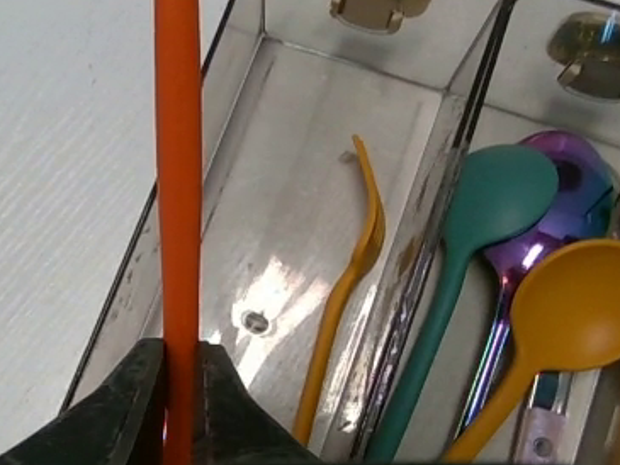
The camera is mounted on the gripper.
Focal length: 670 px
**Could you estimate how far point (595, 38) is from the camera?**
22.3cm

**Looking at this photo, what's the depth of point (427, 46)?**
24.8cm

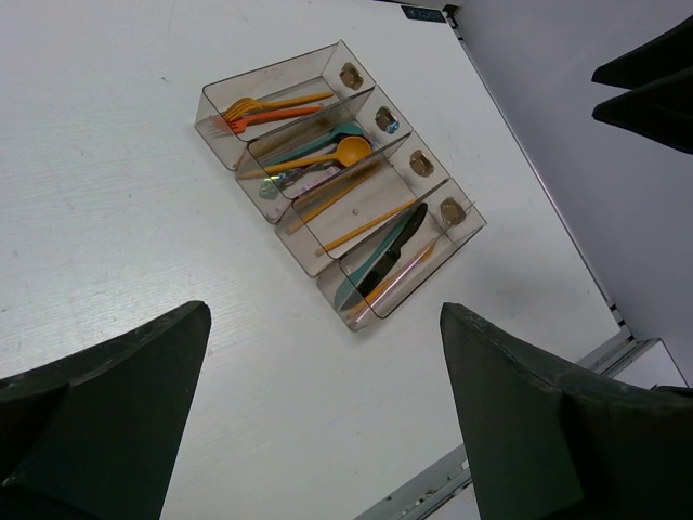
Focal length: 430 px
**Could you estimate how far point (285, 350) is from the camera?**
44.6cm

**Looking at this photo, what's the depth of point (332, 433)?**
43.5cm

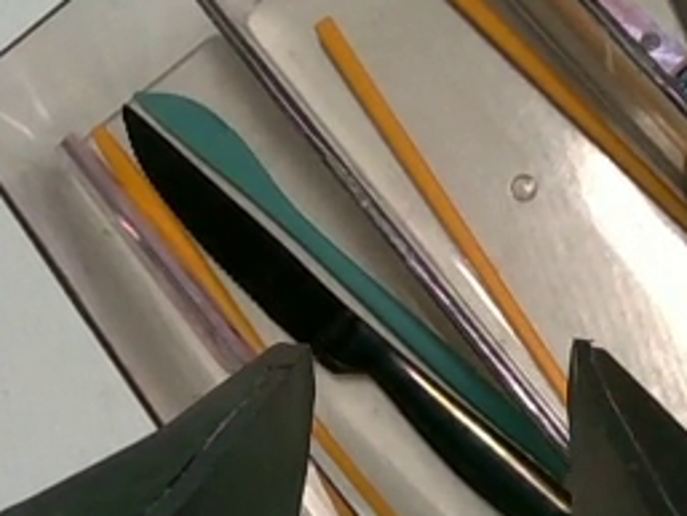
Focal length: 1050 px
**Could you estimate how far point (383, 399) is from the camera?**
32.3cm

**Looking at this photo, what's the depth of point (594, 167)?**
32.1cm

